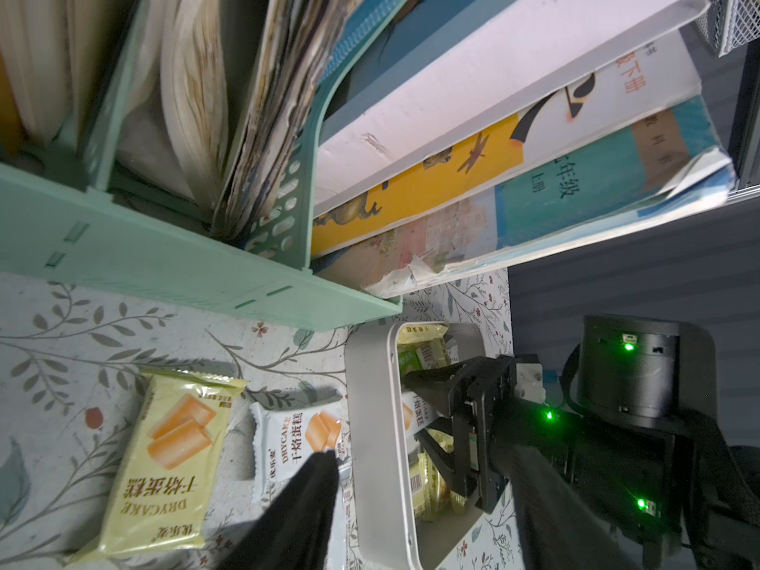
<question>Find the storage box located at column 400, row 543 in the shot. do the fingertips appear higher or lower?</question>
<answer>higher</answer>
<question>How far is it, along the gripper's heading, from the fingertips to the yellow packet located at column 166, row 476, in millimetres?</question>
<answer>40 millimeters</answer>
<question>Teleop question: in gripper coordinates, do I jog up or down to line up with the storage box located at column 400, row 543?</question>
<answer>down</answer>
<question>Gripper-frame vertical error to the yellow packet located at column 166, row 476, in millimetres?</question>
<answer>64 millimeters down</answer>
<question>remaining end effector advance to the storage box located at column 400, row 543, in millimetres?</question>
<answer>70 millimeters</answer>
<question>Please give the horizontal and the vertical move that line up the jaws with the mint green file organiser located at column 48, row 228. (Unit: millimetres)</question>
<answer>129 millimeters left and 54 millimeters up</answer>
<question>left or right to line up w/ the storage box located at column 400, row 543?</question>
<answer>left</answer>
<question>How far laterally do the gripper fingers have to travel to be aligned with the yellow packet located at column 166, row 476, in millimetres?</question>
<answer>127 millimeters left</answer>
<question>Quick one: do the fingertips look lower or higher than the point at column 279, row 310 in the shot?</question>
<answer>lower</answer>
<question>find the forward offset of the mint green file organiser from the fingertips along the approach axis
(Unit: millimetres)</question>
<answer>45 millimeters</answer>
